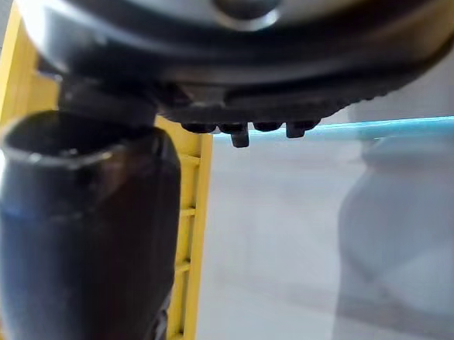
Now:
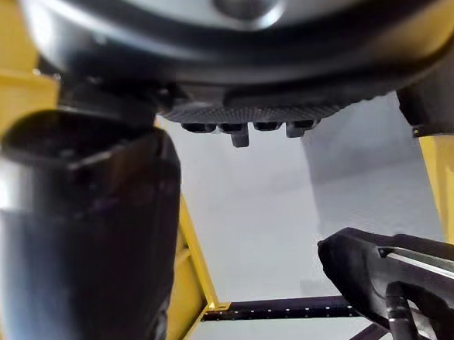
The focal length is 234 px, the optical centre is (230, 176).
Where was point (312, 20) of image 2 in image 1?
on the gripper
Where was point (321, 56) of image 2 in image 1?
on the gripper
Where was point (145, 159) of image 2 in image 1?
on the gripper
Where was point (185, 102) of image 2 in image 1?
on the gripper
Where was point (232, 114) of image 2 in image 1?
on the gripper
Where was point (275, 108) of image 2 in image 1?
on the gripper
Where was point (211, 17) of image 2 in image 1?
moved
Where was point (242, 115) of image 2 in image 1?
on the gripper
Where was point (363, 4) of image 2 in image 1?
on the gripper
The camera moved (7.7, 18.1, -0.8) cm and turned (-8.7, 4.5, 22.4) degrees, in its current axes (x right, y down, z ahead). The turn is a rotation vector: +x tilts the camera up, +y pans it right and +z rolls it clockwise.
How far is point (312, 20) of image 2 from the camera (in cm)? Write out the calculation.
Match in image 1: it moves with the camera, so can't triangulate
Depth ≈ 4.7 cm
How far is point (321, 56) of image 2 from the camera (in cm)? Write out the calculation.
Match in image 1: it moves with the camera, so can't triangulate
Depth ≈ 5.1 cm
